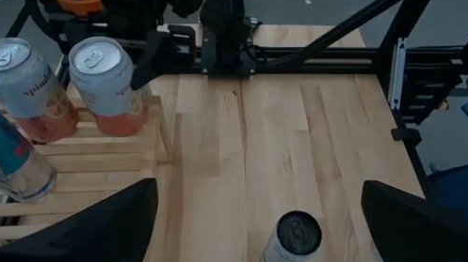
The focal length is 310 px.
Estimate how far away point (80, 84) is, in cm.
32.8
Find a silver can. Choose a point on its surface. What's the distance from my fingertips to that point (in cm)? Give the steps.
Where the fingertips would meet: pixel (268, 196), depth ≈ 11.0 cm
Silver can: pixel (296, 238), depth ≈ 35.8 cm
Ahead = object depth - fingertip depth = 35.8 - 11.0 = 24.8 cm
Right of the fingertips ≈ 5.6 cm
Down from the fingertips ≈ 9.3 cm
Distance = √(ahead² + right² + down²) = √(24.8² + 5.6² + 9.3²) = 27.1 cm
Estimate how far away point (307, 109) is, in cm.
67.4
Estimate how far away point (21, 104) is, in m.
0.33
